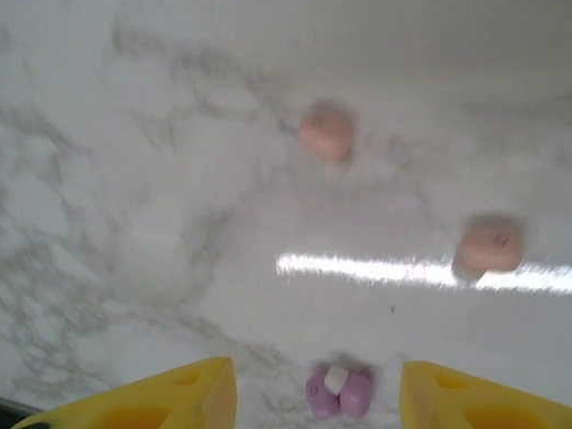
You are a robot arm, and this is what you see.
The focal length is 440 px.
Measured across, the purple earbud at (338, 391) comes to 0.032 metres.
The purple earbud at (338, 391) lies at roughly 0.208 metres from the camera.
